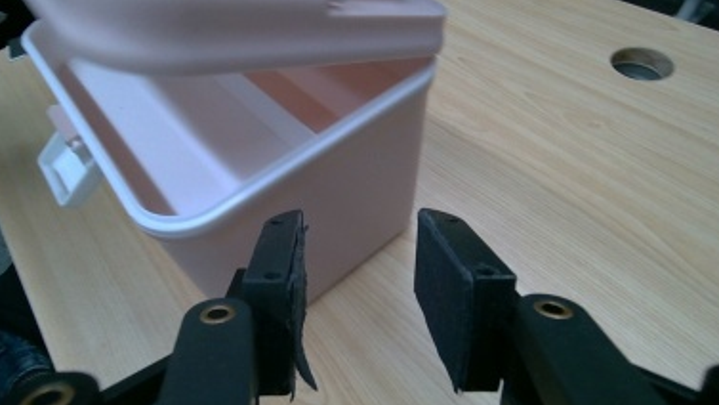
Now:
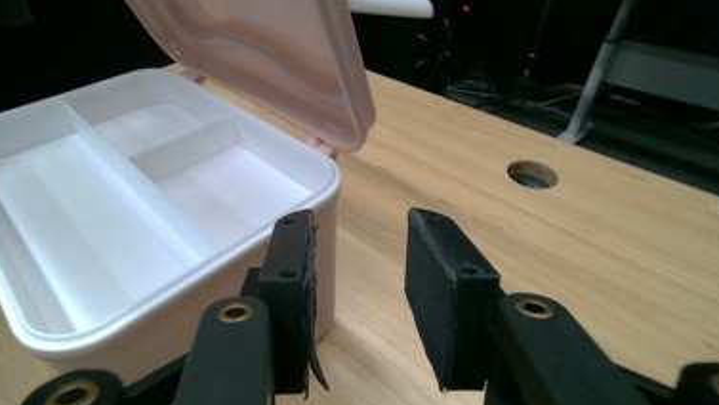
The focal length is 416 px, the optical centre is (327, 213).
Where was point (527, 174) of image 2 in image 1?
[633, 64]
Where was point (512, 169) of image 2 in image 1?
[616, 58]
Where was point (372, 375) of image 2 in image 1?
hidden
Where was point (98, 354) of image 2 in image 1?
[206, 235]
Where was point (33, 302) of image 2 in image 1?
[136, 189]
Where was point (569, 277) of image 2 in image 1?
[674, 180]
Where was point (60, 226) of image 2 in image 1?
[148, 117]
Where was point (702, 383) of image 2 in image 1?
on the gripper
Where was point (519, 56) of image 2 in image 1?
out of view
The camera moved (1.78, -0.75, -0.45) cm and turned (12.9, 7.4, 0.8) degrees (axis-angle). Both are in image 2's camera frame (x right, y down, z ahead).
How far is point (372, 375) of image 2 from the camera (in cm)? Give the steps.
Same point in image 1: hidden, so can't triangulate
Estimated depth ≈ 27.2 cm
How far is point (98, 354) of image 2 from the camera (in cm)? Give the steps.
Same point in image 1: (206, 235)
Lens distortion: small
Without the rotation = (206, 235) rotated by (-12.9, -7.4, -0.8) degrees = (140, 338)
Shift in x = 140 - 98 = 42 px
Pixels from centre = 140 - 327 = -187 px
Depth = (focal length * move right - pixels from centre * move ahead) / shift = (416 * 1.78 - (-187) * (-0.45)) / 42 = (740.48 - 84.15) / 42 = 656.33 / 42 = 15.6 cm
